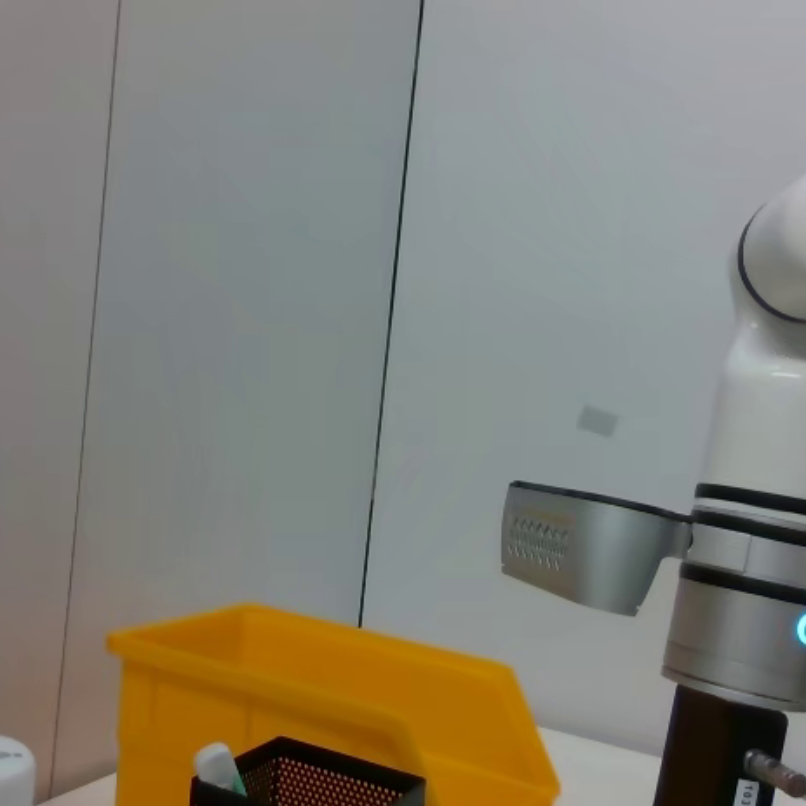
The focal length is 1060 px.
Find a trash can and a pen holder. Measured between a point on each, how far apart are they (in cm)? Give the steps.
Trash can: pixel (305, 697), depth ≈ 51.5 cm
Pen holder: pixel (314, 792), depth ≈ 46.4 cm
Gap in the image plane ≈ 2.8 cm
Depth gap = 51.5 - 46.4 = 5.1 cm
Total distance = sqrt(gap in the image plane^2 + depth gap^2) = sqrt(2.8^2 + 5.1^2) = 5.8 cm
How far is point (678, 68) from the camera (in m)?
0.860
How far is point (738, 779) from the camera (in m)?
0.435
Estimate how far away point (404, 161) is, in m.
0.977
